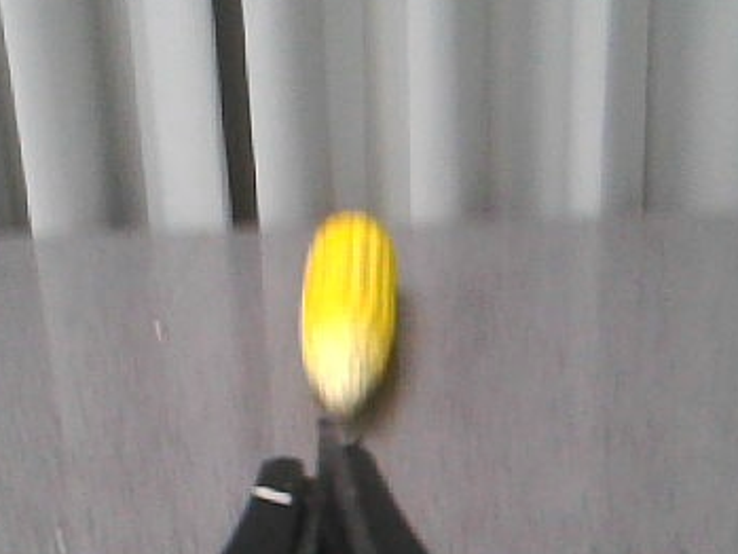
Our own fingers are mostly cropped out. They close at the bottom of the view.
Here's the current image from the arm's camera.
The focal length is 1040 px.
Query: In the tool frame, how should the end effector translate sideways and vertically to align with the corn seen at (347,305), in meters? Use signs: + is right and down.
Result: 0.016, 0.126
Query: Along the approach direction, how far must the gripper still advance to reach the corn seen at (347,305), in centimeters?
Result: 35.1
